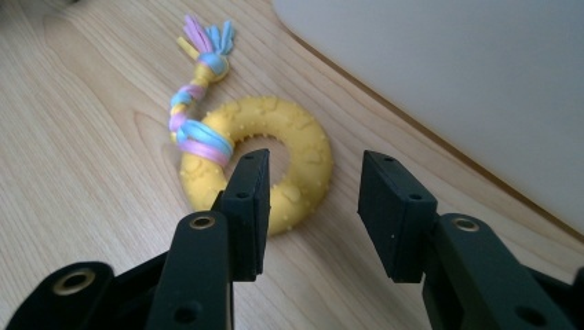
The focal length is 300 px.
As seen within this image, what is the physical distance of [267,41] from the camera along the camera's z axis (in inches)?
7.25

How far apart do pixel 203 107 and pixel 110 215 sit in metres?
0.074

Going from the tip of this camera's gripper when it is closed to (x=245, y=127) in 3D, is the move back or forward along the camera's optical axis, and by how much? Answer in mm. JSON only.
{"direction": "forward", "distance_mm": 32}

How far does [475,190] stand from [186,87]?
0.148 metres

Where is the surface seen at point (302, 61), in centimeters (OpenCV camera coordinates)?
(0.7, -6.2, 17.6)

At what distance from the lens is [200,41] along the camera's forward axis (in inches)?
7.03

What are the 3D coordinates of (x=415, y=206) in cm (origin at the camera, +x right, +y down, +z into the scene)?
(3.1, 1.0, 7.5)

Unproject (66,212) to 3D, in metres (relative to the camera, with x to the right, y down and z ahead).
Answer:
(-0.115, 0.024, 0.153)

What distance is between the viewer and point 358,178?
14.4 centimetres

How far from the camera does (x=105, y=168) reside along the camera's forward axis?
16.1 cm

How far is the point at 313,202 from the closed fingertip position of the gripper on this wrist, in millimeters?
17

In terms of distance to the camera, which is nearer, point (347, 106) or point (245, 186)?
point (245, 186)

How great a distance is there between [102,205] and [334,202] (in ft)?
0.385

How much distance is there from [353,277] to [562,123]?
0.295 feet

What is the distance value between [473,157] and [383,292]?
2.73 inches

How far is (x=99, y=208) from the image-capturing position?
152mm

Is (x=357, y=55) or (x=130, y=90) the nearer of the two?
(x=357, y=55)

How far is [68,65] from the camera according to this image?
19.4cm

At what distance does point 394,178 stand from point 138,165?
133mm

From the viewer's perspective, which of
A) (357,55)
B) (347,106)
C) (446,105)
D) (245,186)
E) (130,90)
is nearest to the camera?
(245,186)

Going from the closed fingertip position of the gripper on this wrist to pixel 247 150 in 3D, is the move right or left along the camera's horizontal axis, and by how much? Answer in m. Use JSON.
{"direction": "left", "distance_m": 0.032}

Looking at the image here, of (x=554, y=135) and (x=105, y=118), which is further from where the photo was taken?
(x=105, y=118)

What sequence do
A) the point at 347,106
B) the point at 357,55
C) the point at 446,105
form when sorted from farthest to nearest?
the point at 347,106, the point at 357,55, the point at 446,105

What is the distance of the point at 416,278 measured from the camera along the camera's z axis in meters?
0.081

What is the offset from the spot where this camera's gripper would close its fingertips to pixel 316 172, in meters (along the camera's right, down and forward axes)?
(0.002, -0.005, 0.016)

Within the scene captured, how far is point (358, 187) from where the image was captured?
142 mm

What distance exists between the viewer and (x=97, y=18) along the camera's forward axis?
0.210 meters
